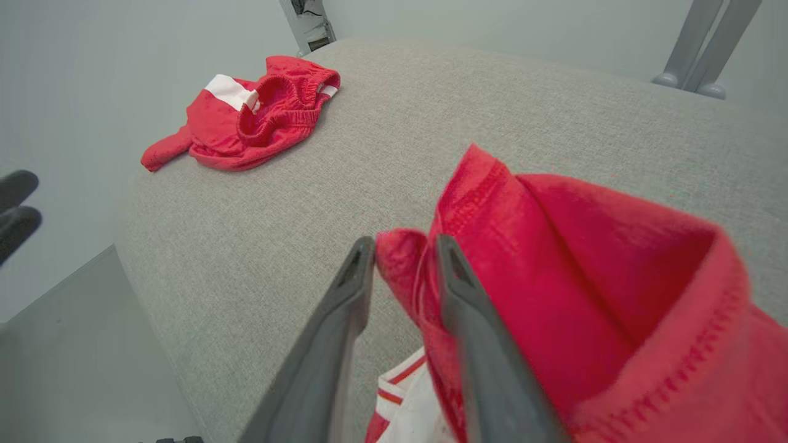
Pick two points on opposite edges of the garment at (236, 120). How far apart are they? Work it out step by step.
Physical size ≈ 27.6 cm
Endpoints: (151, 171), (326, 68)
Apparent size = √((326 − 151)² + (171 − 68)²) = 203 px
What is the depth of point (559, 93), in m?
0.305
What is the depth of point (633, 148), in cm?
23.9
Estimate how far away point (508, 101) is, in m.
0.309
